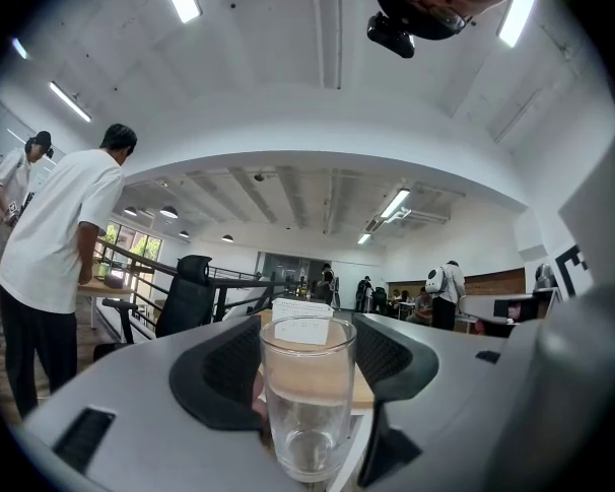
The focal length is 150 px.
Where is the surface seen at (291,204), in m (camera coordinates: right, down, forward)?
(-0.529, -1.403, 5.039)

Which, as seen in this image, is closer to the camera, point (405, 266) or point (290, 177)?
point (290, 177)

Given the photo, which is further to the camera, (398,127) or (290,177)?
(290,177)

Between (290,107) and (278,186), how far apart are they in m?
3.109

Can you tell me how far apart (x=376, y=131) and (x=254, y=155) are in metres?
1.192

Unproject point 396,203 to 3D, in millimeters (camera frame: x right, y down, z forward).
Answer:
(1856, -882, 2892)

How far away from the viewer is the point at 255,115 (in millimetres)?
1437

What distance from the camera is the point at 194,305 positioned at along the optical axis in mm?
730

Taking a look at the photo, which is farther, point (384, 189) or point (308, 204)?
point (308, 204)

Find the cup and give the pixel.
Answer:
(306, 397)

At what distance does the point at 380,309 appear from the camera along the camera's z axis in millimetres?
3858

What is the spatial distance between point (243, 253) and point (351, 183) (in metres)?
5.645

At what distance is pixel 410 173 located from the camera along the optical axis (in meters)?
1.203

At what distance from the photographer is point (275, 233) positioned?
712.3 centimetres

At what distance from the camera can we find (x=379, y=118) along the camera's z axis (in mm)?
1248

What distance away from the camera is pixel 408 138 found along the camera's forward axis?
1.151 m

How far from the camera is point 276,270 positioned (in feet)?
22.999

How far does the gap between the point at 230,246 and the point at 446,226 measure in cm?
813.5
